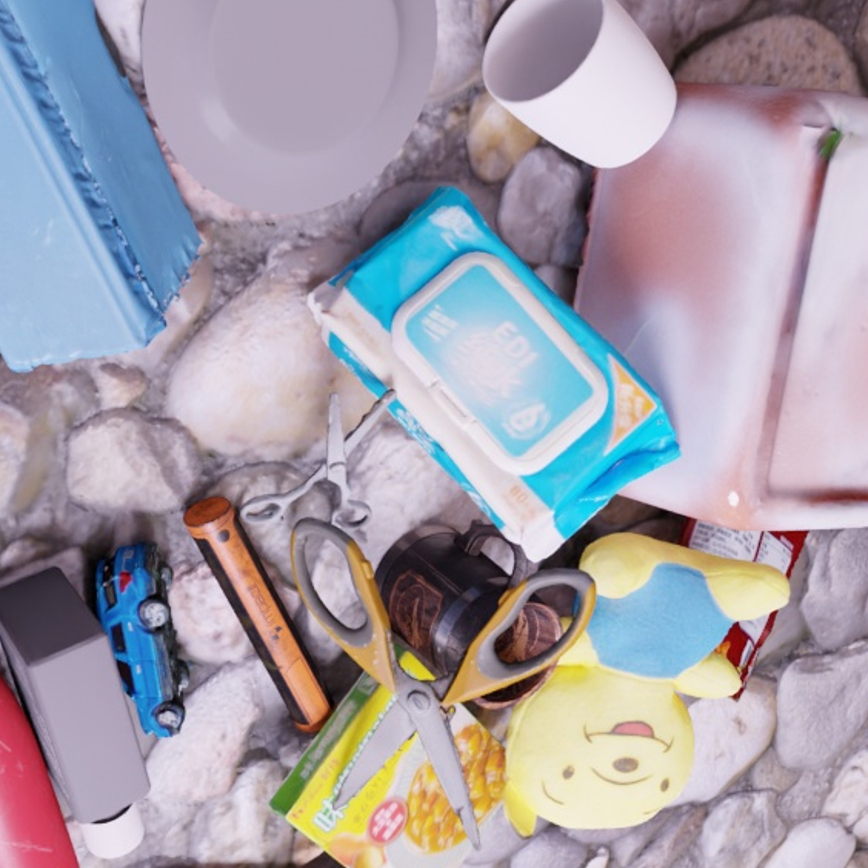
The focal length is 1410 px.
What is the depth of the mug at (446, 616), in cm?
89.5
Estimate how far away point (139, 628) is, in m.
0.81
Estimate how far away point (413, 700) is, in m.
0.83
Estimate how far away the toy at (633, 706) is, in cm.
93.4
